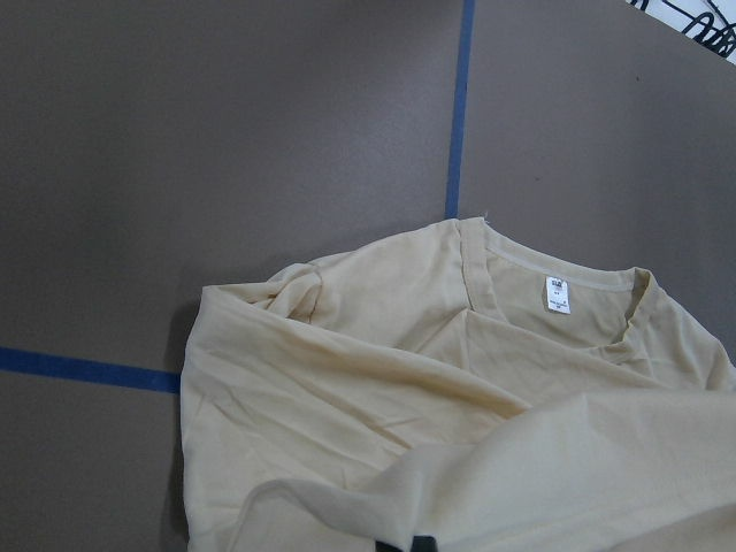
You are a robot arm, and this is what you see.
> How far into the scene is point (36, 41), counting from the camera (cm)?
Close to 27.7 cm.
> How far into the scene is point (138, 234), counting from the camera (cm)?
Close to 28.0 cm.
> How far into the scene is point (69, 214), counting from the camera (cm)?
Close to 26.8 cm.
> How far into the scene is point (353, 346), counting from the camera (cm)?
Close to 30.8 cm.
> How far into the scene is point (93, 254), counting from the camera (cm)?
Close to 26.9 cm.
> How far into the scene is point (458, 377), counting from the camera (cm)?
Close to 33.2 cm.
